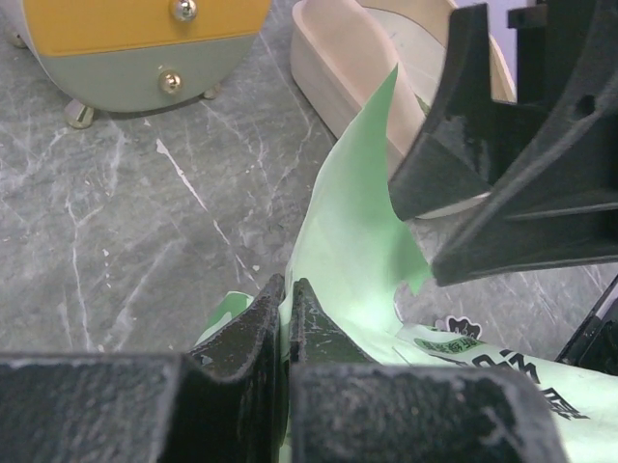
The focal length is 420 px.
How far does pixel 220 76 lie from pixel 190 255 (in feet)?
0.69

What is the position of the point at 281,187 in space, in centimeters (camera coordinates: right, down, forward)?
(-3.1, -4.9, 46.4)

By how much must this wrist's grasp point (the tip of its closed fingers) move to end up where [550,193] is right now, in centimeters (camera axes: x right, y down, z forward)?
(9.9, -3.3, 1.1)

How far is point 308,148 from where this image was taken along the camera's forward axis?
521 mm

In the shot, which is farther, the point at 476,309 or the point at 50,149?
the point at 476,309

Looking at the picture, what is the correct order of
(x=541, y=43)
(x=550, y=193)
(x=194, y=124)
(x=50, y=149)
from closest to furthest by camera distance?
1. (x=550, y=193)
2. (x=541, y=43)
3. (x=50, y=149)
4. (x=194, y=124)

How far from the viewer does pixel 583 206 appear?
0.16 metres

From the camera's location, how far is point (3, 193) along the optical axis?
0.34 m

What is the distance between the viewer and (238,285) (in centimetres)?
37.5

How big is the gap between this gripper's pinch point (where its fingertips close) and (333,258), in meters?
0.03

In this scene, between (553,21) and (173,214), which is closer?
(553,21)

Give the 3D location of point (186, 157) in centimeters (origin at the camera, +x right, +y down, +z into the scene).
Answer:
(-12.8, -7.7, 43.7)

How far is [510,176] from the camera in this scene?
0.16m

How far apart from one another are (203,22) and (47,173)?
195 mm

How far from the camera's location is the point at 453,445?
0.098 ft

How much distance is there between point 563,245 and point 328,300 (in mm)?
100

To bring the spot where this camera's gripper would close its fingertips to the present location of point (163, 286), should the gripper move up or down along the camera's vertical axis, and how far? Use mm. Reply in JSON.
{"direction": "down", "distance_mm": 28}

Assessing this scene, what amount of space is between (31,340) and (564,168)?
335 mm

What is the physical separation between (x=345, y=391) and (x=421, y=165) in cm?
20.4

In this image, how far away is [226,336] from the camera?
90 mm

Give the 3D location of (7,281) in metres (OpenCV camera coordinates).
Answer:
(-0.223, 0.037, 0.304)

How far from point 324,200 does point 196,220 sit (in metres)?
0.26

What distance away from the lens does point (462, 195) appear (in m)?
0.24

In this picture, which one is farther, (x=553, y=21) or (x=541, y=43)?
(x=541, y=43)

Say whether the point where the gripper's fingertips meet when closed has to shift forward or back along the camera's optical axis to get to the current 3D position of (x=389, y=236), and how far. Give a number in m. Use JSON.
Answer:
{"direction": "forward", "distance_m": 0.047}

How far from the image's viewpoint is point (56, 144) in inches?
15.22

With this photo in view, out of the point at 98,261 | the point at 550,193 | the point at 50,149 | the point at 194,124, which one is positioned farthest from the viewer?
the point at 194,124
